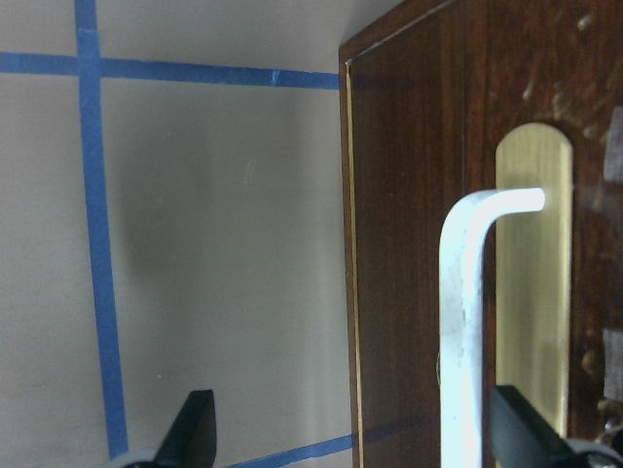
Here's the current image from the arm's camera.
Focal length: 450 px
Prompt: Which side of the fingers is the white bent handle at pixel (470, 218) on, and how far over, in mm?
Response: right 35 mm

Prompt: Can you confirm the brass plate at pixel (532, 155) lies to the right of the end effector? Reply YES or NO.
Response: YES

